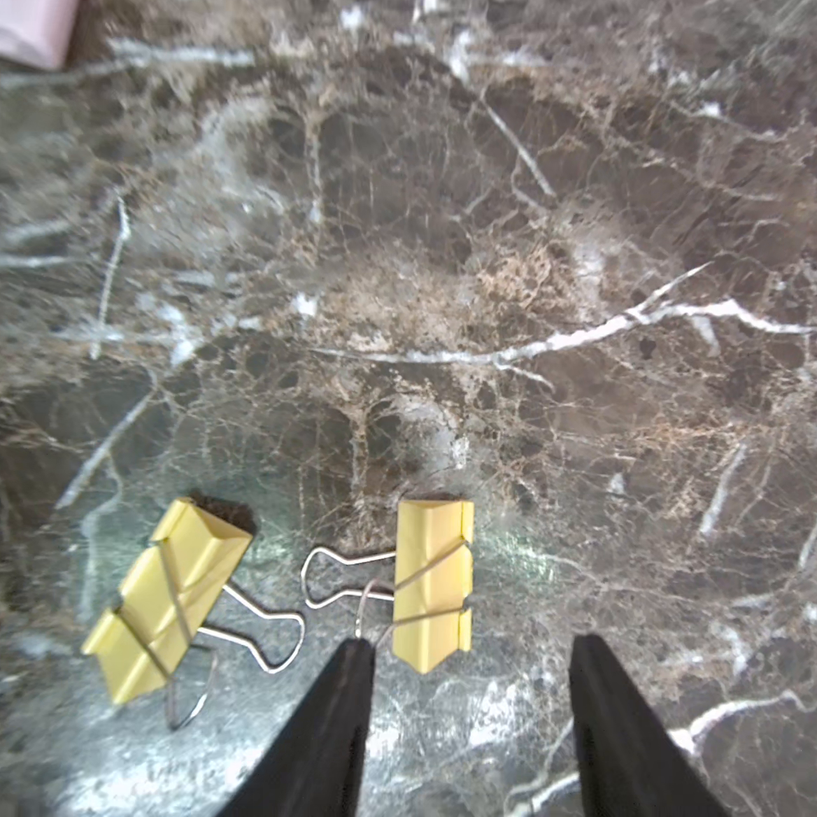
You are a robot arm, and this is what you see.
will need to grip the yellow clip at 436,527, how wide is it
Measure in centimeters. 2.8 cm or so.
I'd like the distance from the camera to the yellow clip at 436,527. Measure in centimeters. Close to 16.0 cm.
